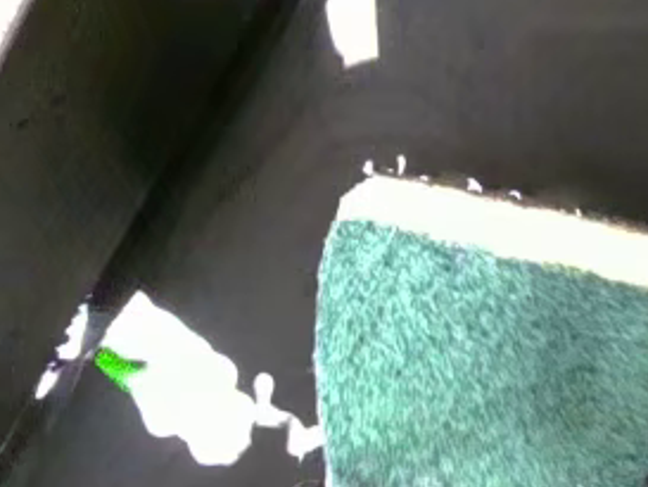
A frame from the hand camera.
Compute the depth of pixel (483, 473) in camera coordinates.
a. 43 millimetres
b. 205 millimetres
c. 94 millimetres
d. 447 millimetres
c

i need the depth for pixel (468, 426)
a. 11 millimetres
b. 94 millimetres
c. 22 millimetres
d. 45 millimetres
b

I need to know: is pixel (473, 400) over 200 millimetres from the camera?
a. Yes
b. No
b

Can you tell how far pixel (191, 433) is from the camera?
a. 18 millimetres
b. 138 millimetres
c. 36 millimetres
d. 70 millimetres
b

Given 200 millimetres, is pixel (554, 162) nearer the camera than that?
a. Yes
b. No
a

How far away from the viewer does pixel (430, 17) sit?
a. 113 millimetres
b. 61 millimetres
a

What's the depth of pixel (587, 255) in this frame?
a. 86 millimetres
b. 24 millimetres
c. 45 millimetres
a

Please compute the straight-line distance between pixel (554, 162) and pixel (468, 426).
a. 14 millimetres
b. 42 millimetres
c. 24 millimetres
b

